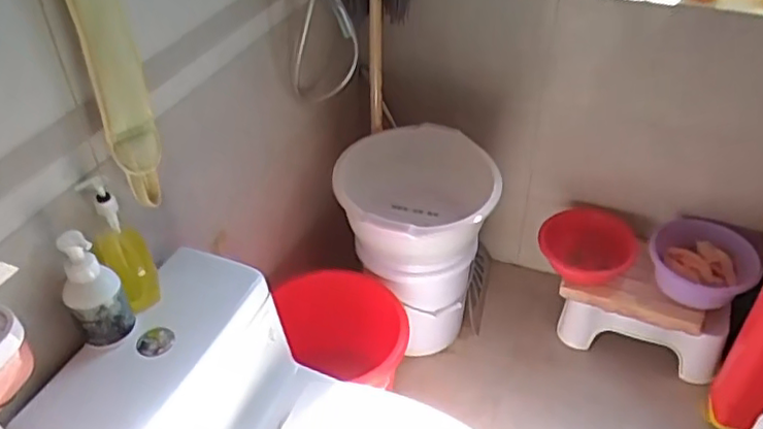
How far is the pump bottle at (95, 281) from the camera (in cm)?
99.0
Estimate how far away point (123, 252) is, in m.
1.008
